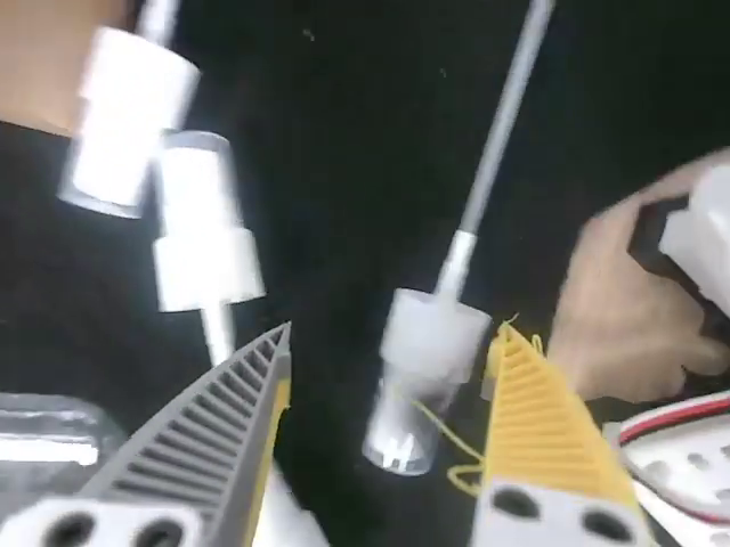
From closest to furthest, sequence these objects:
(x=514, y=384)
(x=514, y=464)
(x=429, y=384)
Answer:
(x=514, y=464), (x=514, y=384), (x=429, y=384)

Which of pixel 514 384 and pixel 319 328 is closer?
pixel 514 384

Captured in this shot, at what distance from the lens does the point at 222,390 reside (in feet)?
0.35

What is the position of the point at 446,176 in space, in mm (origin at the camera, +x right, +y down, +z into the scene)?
(28, -27, 152)

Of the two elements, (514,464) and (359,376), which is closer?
(514,464)

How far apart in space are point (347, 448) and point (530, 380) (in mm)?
63

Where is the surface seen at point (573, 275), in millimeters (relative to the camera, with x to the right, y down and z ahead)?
(64, 2, 149)

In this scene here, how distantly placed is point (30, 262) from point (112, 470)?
10.5 cm

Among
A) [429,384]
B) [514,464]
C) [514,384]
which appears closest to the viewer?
[514,464]

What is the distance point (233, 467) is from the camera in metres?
0.09

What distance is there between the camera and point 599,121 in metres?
0.15

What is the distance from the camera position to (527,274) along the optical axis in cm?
14.9

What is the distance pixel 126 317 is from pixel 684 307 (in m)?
0.16

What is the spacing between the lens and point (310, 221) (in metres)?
0.15

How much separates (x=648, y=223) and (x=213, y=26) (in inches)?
5.52

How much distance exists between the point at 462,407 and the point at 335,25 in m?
0.12

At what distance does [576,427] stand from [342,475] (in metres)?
0.08

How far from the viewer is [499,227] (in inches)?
5.92

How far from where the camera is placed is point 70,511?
7.1 centimetres

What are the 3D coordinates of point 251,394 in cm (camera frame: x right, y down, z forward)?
(-2.1, 2.6, 10.7)

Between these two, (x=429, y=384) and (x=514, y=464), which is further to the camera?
(x=429, y=384)

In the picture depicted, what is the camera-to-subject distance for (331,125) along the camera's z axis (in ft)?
0.51

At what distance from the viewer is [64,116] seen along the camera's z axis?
6.02 inches
